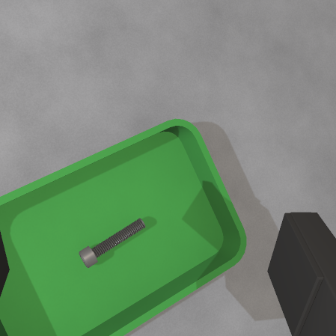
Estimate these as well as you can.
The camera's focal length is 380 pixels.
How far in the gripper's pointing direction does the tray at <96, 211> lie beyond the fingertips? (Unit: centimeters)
approx. 7.5cm
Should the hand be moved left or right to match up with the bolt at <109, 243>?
left
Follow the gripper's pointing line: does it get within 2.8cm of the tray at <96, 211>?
no
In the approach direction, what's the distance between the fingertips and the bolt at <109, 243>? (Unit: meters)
approx. 0.061m
